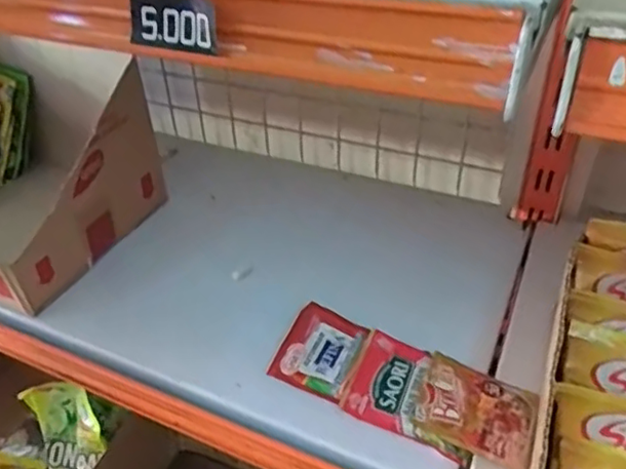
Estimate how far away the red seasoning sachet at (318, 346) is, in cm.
52.6
